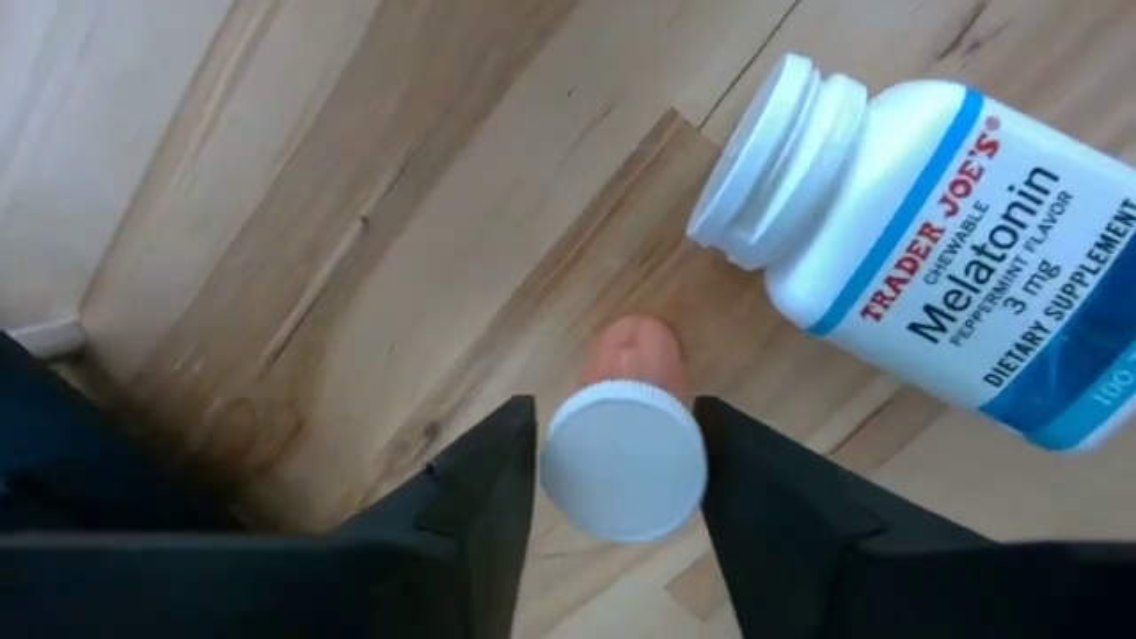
Edge to edge, the white cap at pixel (625, 449) spans 2.4 cm.
The white cap at pixel (625, 449) lies at roughly 8.6 cm from the camera.
